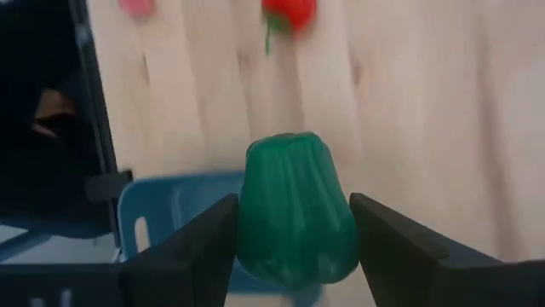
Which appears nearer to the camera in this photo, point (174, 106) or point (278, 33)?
point (278, 33)

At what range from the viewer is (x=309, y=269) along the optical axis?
0.285 feet

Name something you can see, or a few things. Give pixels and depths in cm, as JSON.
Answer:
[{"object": "teal-blue tupperware", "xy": [174, 209], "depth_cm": 26.9}]

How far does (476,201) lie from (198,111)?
9.48 inches

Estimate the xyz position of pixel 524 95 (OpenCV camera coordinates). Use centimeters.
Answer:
(17.8, -4.1, 19.2)

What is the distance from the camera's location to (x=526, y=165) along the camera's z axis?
195 mm

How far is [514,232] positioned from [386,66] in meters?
0.15

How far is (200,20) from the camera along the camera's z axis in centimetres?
25.0

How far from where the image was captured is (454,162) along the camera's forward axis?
0.679 feet

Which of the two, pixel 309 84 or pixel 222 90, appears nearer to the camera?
pixel 309 84

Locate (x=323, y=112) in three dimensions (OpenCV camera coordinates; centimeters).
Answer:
(4.3, -3.5, 22.9)

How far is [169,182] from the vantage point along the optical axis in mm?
252

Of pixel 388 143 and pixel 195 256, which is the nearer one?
pixel 195 256

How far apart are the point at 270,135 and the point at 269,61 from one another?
0.206 feet

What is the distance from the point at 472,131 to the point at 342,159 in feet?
0.31

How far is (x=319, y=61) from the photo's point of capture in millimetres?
226

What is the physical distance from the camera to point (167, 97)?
0.27 m

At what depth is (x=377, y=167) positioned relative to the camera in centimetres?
22.1
